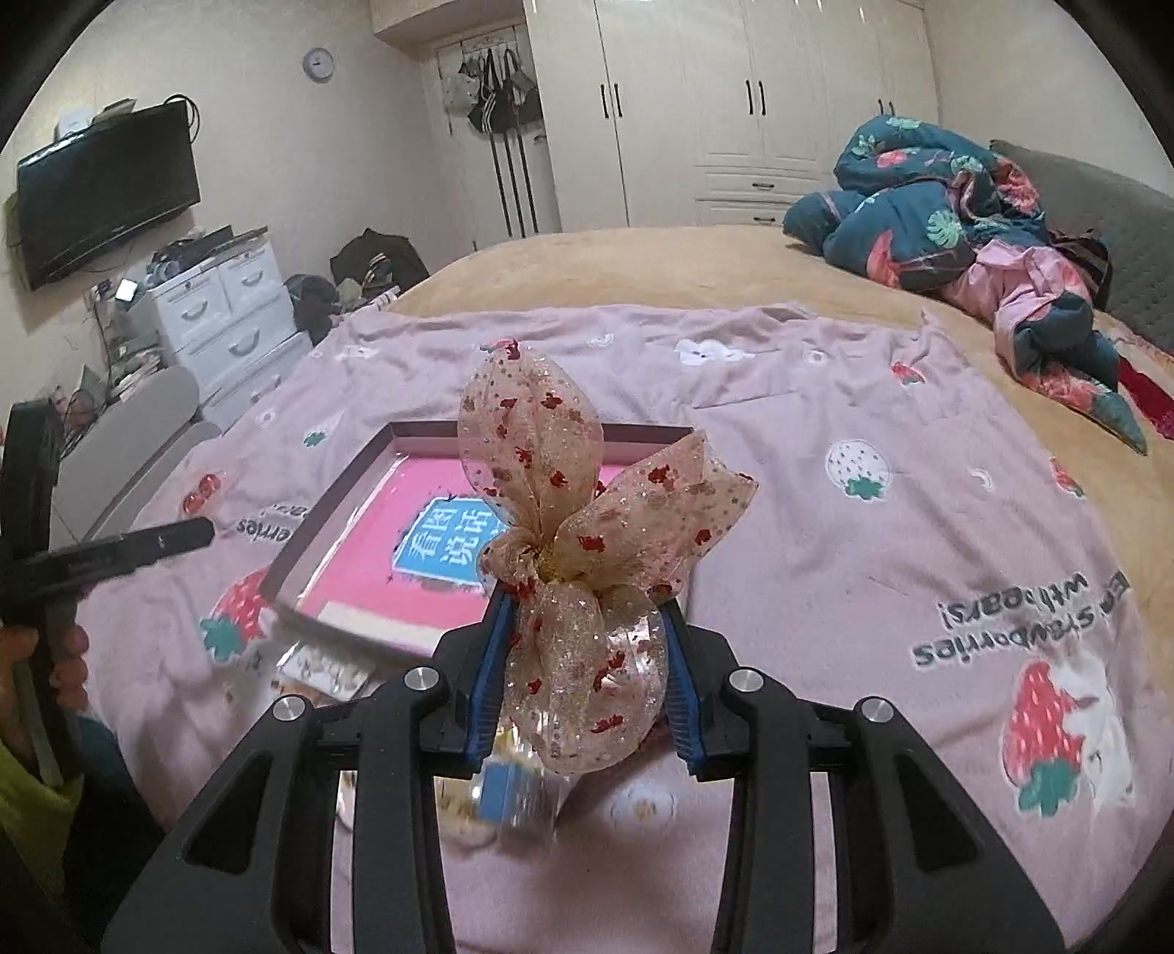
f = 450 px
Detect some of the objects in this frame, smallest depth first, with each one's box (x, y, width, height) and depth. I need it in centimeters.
pink open box: [260, 422, 429, 234]; 32.7 cm
black bag: [285, 274, 55, 72]; 149.6 cm
black bag: [329, 228, 100, 64]; 190.0 cm
black bag: [468, 51, 49, 84]; 232.3 cm

